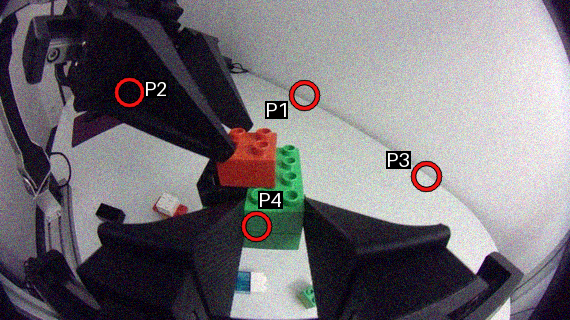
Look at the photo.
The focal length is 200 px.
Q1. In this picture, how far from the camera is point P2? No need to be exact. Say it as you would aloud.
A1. seven centimetres

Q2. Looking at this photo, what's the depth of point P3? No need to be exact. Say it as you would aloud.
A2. fifty-three centimetres

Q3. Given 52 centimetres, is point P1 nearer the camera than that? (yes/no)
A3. no

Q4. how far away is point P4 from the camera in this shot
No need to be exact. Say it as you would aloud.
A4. ten centimetres

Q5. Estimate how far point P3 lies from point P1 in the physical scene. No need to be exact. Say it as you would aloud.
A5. fifty-eight centimetres

